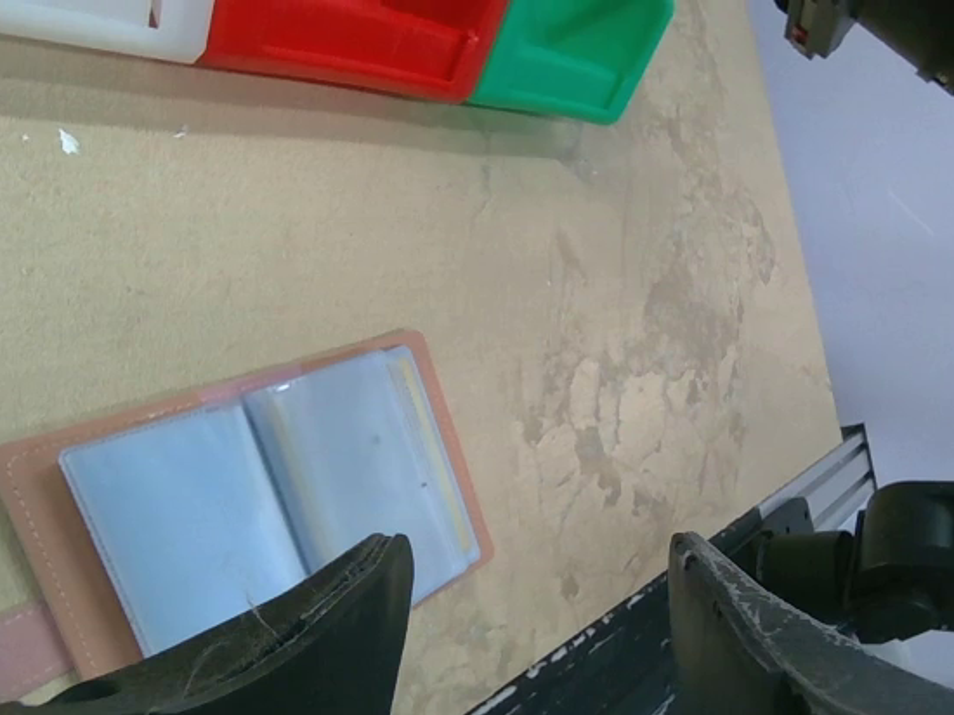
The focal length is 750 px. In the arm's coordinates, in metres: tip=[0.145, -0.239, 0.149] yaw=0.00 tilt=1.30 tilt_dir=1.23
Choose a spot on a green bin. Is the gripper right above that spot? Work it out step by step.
Green bin: at (573, 44)
Spot straight below the gripper: (210, 586)
Error right in the image ≈ 0.115 m
Error up in the image ≈ 0.266 m
Image right, in the arm's axes = (cos(yaw), sin(yaw)) = (cos(0.00), sin(0.00)) = (1.000, 0.000)
Image up, in the arm's axes = (-sin(yaw), cos(yaw)) = (0.000, 1.000)
Move = error right * image right + error up * image up = 0.115 * (1.000, 0.000) + 0.266 * (0.000, 1.000) = (0.115, 0.266) m
Goal = tip + move = (0.145, -0.239) + (0.115, 0.266) = (0.260, 0.027) m
Distance to move = sqrt(0.115^2 + 0.266^2) = 0.290 m
Lined up (within 0.02 m)? 0.290 >= 0.02, so no
